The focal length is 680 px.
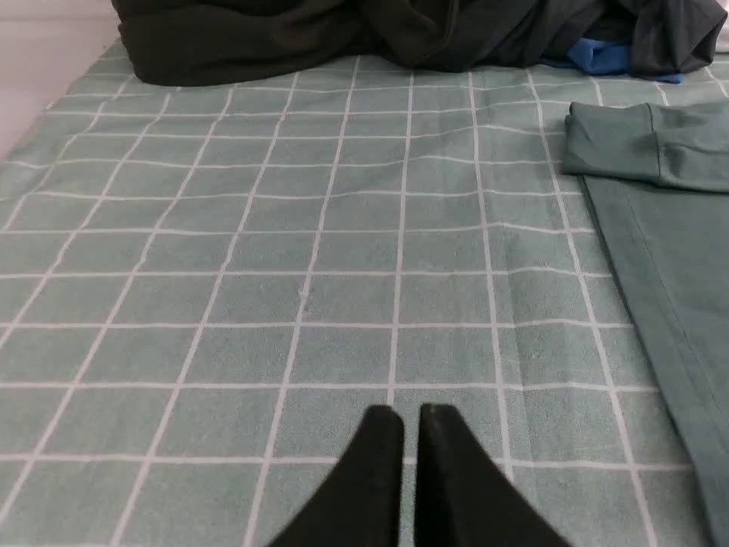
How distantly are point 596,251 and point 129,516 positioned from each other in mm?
260

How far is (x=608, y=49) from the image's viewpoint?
0.53 meters

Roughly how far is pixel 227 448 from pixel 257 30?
15.03 inches

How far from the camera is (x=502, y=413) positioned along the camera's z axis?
0.926 feet

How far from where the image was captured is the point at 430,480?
3.75 inches

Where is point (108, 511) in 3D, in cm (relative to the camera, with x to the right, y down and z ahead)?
(-9.4, 8.8, 25.9)

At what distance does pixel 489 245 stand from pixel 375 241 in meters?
0.06

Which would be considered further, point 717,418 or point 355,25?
point 355,25

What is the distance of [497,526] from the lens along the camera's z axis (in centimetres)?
7.7

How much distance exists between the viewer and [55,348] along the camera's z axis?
1.089 ft

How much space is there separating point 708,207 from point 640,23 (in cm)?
20.3

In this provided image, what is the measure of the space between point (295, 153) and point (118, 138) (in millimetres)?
133

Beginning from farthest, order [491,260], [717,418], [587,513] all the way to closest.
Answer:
[491,260]
[717,418]
[587,513]

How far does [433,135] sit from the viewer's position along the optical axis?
482 mm

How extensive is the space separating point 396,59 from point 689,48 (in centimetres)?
23.4

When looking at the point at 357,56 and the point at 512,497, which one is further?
the point at 357,56

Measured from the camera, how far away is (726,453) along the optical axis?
0.852 ft

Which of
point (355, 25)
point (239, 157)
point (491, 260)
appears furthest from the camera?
point (355, 25)

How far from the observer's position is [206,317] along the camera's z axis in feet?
1.12

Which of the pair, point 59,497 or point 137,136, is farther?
point 137,136

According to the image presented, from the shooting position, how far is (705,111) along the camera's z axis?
481 mm

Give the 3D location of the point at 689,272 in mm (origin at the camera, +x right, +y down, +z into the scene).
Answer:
(167, -1, 346)

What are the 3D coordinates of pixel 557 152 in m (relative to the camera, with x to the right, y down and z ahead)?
(0.128, -0.081, 0.453)
